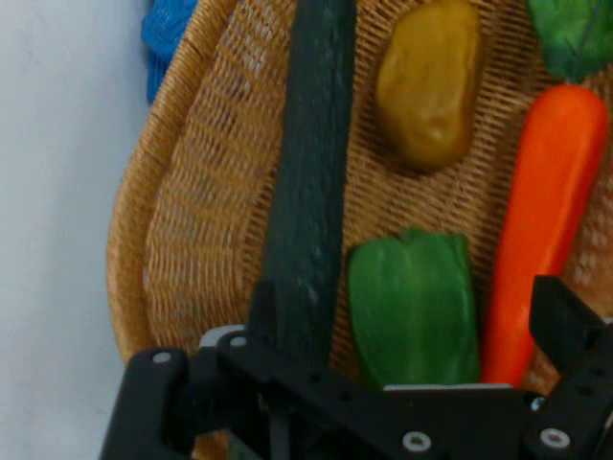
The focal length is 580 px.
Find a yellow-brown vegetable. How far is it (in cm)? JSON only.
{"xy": [427, 80], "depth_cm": 31.5}
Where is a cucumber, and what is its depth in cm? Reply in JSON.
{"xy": [312, 172], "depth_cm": 28.2}
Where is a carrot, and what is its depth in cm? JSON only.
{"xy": [547, 202], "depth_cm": 29.8}
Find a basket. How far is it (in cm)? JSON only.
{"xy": [192, 240], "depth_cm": 36.8}
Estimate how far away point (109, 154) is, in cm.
53.4
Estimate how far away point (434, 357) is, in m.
0.295
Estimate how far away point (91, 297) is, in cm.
50.9
